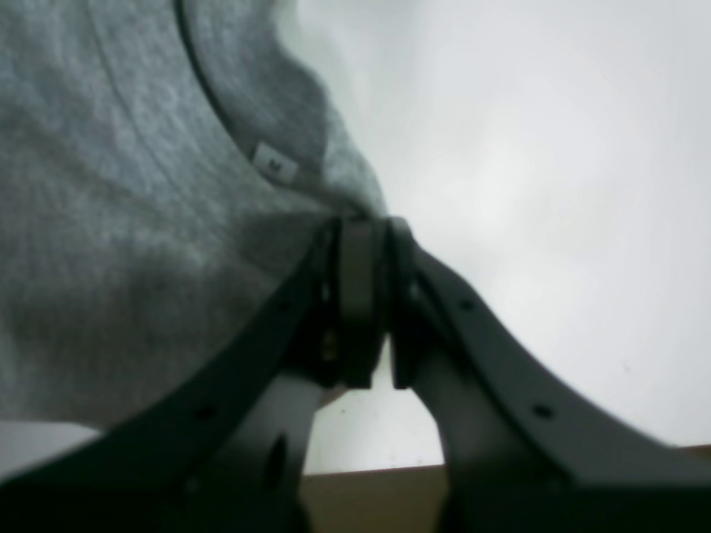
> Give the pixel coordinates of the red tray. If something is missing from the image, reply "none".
none
